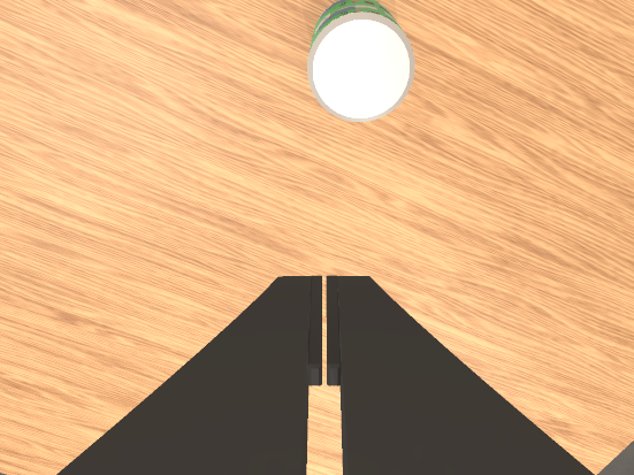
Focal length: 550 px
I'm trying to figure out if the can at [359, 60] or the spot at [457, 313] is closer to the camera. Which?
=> The can at [359, 60] is closest.
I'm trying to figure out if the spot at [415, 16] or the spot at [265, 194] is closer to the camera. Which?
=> The spot at [415, 16] is closest.
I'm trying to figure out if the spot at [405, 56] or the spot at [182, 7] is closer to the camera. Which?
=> The spot at [405, 56] is closest.
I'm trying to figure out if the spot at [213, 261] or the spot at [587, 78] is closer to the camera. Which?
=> The spot at [587, 78] is closest.
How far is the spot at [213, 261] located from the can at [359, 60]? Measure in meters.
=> It's about 0.290 m.
